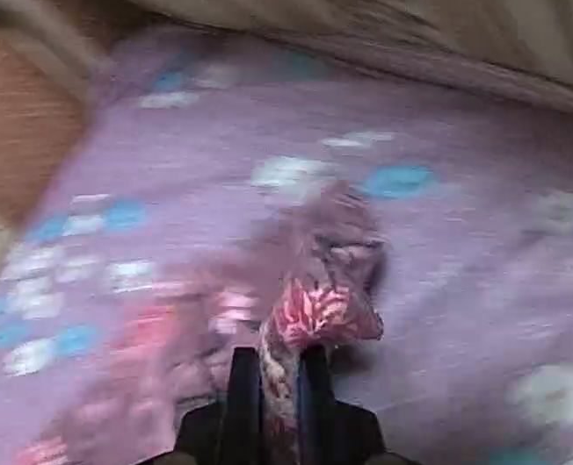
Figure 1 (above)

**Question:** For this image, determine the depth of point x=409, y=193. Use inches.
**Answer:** 7.9

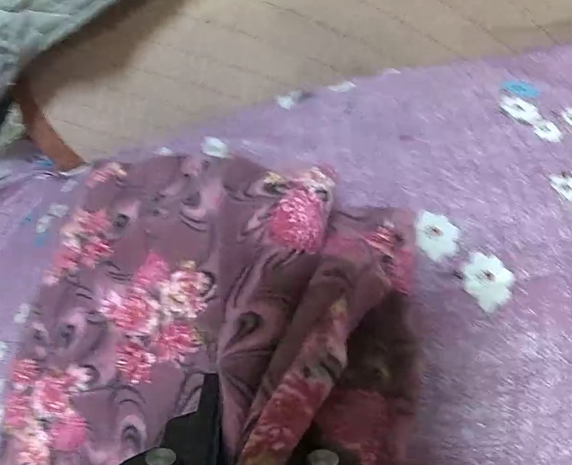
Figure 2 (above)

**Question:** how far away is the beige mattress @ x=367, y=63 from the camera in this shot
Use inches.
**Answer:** 11.4

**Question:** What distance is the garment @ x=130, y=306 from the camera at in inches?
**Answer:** 6.4

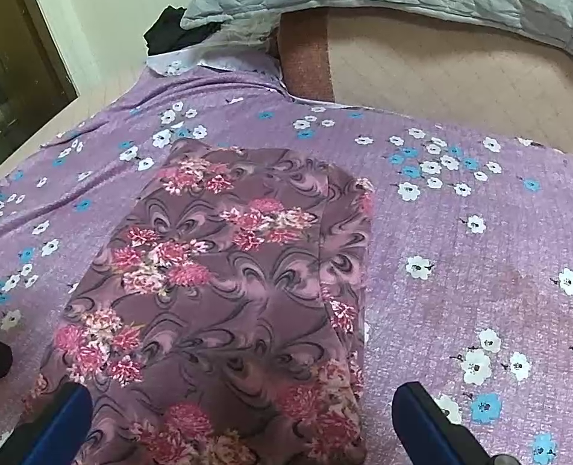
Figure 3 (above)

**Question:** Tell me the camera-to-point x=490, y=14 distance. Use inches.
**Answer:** 13.3

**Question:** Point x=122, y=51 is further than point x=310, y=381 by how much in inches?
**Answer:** 31.7

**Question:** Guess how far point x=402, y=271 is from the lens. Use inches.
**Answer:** 11.1

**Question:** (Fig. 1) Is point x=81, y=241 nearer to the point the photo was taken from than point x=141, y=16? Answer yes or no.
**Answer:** yes

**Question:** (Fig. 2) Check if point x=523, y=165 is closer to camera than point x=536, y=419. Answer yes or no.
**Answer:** no

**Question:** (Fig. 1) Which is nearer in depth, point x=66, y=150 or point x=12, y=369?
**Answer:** point x=12, y=369

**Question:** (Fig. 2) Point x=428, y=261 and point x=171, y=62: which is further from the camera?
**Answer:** point x=171, y=62

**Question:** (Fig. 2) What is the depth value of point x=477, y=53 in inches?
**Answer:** 10.1

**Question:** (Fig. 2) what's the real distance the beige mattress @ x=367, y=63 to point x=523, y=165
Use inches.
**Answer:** 6.4

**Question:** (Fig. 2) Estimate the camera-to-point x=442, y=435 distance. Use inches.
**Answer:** 4.8

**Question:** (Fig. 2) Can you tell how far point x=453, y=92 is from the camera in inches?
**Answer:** 9.1

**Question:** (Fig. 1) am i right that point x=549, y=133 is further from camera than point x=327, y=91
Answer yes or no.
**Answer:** no

